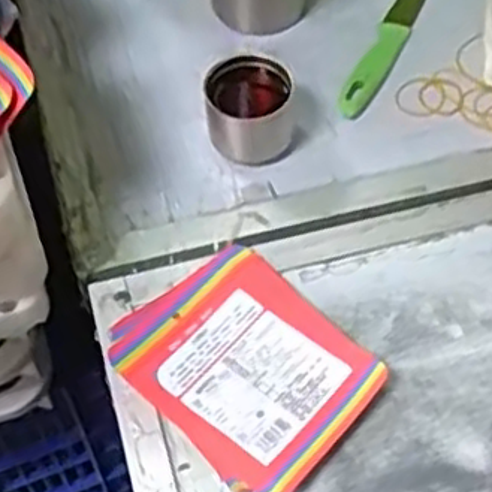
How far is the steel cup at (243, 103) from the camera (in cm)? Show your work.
Opposite edges: (248, 53), (248, 165)
True span ≈ 7.9 cm
Span in the image = 165 - 53 = 112 px
Focal length ≈ 910 px
Distance = focal length * true span / span in the image = 910 * 7.9 / 112 = 64.2 cm
